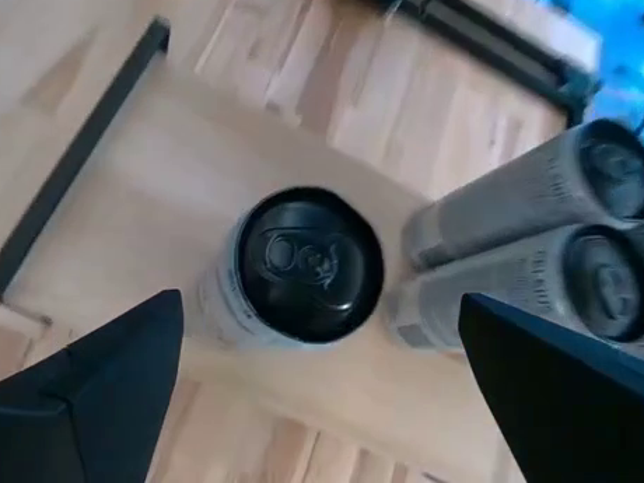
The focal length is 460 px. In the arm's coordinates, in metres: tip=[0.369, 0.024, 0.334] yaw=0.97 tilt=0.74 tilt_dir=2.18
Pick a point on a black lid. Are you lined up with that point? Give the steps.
Black lid: at (311, 261)
Where the gripper would land if lowered straight down: (285, 325)
Offset right in the image ≈ 0.009 m
Offset up in the image ≈ 0.022 m
Image right, in the arm's axes = (cos(yaw), sin(yaw)) = (cos(0.97), sin(0.97)) = (0.565, 0.825)
Image up, in the arm's axes = (-sin(yaw), cos(yaw)) = (-0.825, 0.565)
Move = offset right × image right + offset up × image up = 0.009 × (0.565, 0.825) + 0.022 × (-0.825, 0.565) = (-0.013, 0.020) m
New position = tip + move = (0.369, 0.024) + (-0.013, 0.020) = (0.356, 0.044) m
Distance to move = √((-0.013)² + 0.020²) = 0.024 m
Lined up (within 0.02 m)? 0.024 ≥ 0.02, so no
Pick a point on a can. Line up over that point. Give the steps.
Can: at (581, 181)
Where the gripper would land if lowered straight down: (285, 325)
Offset right in the image ≈ 0.145 m
Offset up in the image ≈ 0.071 m
Image right, in the arm's axes = (cos(yaw), sin(yaw)) = (cos(0.97), sin(0.97)) = (0.565, 0.825)
Image up, in the arm's axes = (-sin(yaw), cos(yaw)) = (-0.825, 0.565)
Move = offset right × image right + offset up × image up = 0.145 × (0.565, 0.825) + 0.071 × (-0.825, 0.565) = (0.023, 0.160) m
New position = tip + move = (0.369, 0.024) + (0.023, 0.160) = (0.392, 0.184) m
Distance to move = √(0.023² + 0.160²) = 0.162 m
Lined up to begin with (within 0.02 m)? 0.162 ≥ 0.02, so no
